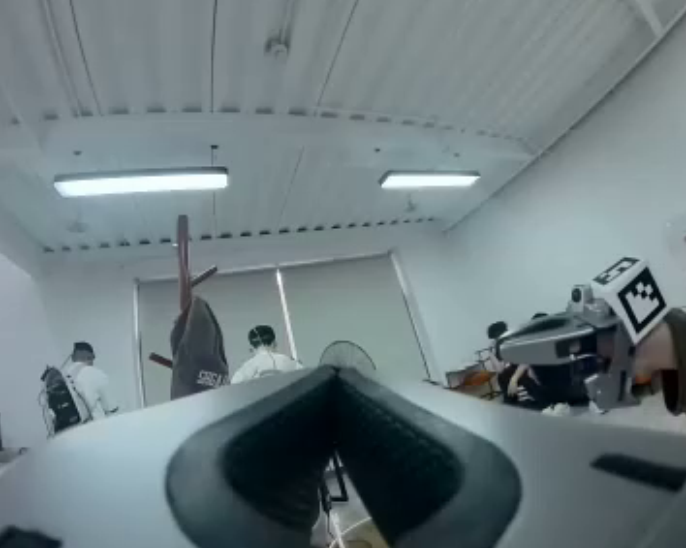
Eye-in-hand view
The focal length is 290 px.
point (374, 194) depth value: 3.38 m
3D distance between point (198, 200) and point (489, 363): 4.15 m
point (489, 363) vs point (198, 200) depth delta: 1.33 m
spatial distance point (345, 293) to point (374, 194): 1.44 m
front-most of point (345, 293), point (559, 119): point (559, 119)
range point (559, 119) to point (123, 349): 5.46 m
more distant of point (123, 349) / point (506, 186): point (506, 186)
